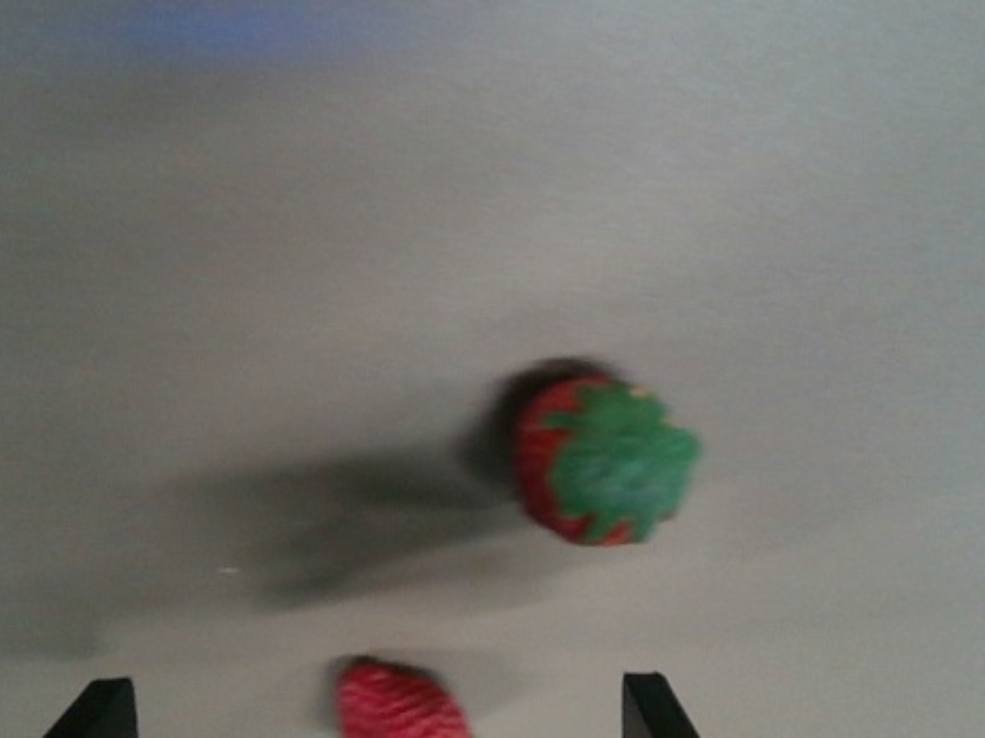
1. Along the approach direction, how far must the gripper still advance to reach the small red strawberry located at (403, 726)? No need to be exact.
20 millimeters
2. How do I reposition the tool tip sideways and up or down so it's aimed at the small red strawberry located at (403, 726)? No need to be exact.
right: 4 millimeters, down: 19 millimeters
